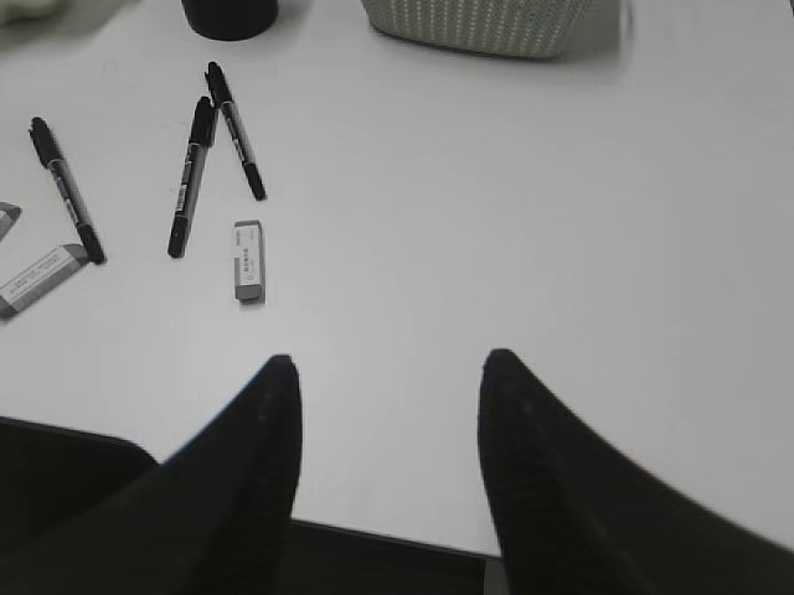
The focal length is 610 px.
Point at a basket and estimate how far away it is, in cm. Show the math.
Pixel: (478, 21)
Edges: (376, 29), (576, 29)
Size in pixels = 576 - 376 = 200 px
Actual size ≈ 15.3 cm
Depth = focal length * actual size / size in pixels = 610 * 15.3 / 200 = 46.7 cm
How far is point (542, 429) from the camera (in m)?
0.089
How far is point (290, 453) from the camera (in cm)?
10.9
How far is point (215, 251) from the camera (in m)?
0.380
